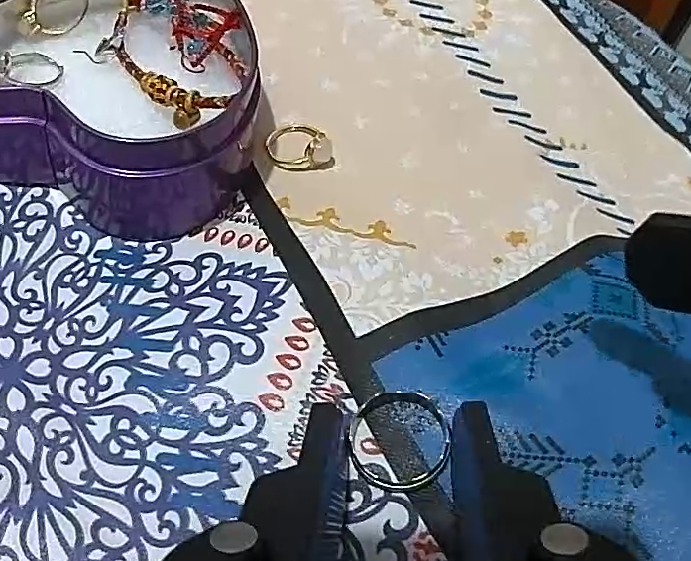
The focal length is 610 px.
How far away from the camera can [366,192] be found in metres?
0.179

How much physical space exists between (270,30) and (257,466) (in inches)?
6.61

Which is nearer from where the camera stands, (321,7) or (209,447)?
(209,447)

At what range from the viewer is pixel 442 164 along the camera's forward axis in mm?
191

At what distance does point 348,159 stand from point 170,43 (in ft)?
0.226

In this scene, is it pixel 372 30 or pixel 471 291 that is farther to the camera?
pixel 372 30

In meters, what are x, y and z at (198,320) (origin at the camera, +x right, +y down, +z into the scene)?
(-0.035, 0.009, 0.142)

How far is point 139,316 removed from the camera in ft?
0.465

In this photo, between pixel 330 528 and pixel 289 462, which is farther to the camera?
pixel 289 462

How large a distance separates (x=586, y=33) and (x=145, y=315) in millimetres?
236

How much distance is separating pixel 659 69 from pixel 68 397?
28.0cm

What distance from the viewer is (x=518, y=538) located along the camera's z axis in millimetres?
79

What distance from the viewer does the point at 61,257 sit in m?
0.153

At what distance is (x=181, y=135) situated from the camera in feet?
0.456

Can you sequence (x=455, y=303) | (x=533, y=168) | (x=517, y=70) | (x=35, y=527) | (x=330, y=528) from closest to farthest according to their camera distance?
1. (x=330, y=528)
2. (x=35, y=527)
3. (x=455, y=303)
4. (x=533, y=168)
5. (x=517, y=70)

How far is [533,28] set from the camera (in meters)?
0.249

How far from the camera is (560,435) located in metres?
0.120

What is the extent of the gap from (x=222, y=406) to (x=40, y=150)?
87 mm

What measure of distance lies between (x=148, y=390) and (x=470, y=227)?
0.325 ft

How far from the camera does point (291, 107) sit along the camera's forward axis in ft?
0.653

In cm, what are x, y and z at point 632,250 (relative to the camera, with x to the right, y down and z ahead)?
(5.3, -0.6, 10.5)

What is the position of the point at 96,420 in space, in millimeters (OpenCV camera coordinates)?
(-57, 32, 128)

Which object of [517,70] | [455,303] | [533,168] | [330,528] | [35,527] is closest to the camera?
[330,528]
